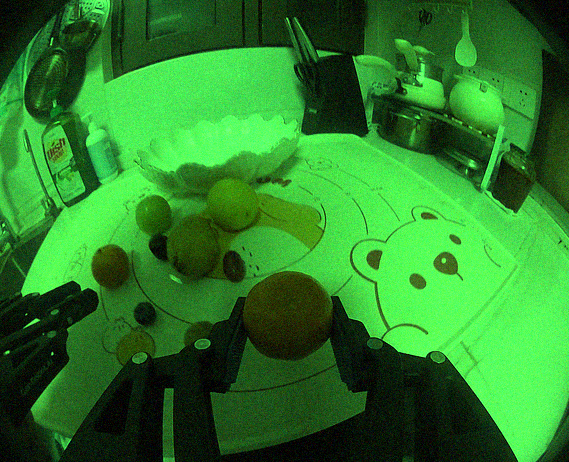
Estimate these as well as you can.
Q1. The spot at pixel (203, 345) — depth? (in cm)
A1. 7.2

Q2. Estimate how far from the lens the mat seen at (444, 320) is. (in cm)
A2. 15.0

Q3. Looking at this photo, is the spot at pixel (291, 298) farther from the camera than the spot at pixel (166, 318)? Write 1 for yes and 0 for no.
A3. 0

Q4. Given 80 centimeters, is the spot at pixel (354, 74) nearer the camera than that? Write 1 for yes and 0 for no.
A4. 1

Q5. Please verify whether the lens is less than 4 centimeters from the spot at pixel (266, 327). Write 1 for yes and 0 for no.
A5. 0

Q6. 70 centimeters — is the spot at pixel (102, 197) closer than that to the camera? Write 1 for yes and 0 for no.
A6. 1

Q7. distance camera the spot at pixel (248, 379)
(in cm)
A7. 12.7

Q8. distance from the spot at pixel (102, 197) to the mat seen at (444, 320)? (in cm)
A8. 58.0

